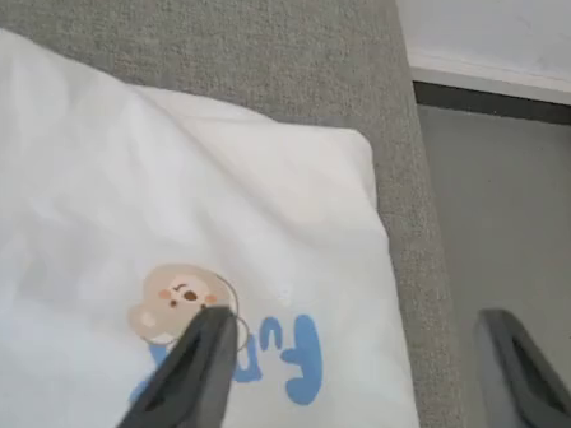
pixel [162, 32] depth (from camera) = 0.240 m
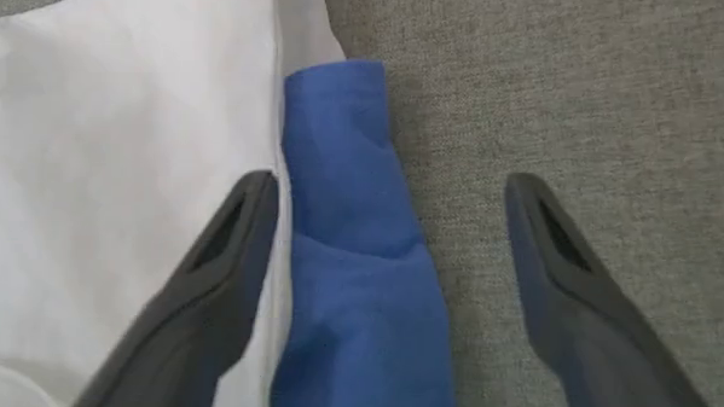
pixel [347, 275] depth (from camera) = 0.141 m
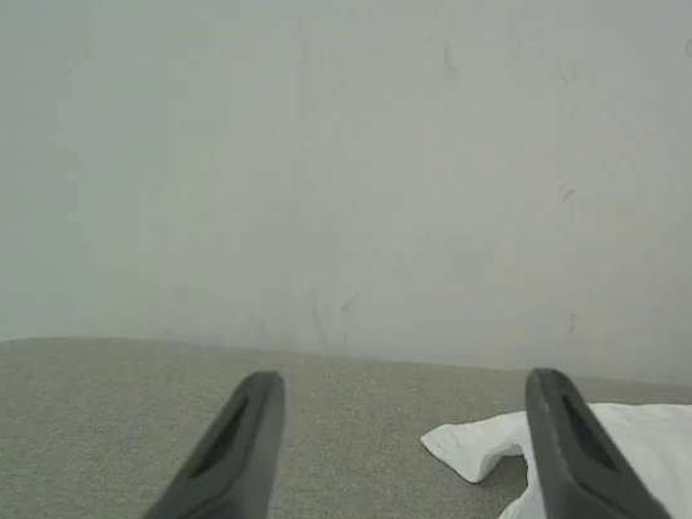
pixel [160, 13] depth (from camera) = 0.564 m
